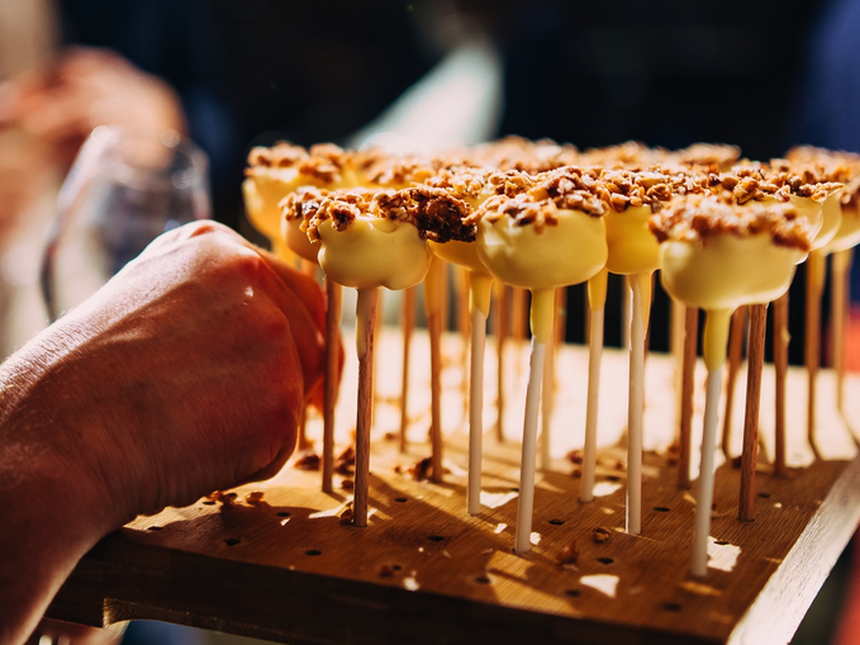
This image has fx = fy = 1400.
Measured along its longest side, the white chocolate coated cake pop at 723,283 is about 0.111 m.
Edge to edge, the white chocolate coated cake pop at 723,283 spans 0.035 m.
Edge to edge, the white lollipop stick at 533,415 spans 0.004 m.
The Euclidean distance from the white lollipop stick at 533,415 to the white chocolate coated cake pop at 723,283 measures 0.078 m.
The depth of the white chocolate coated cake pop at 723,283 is 0.417 m.
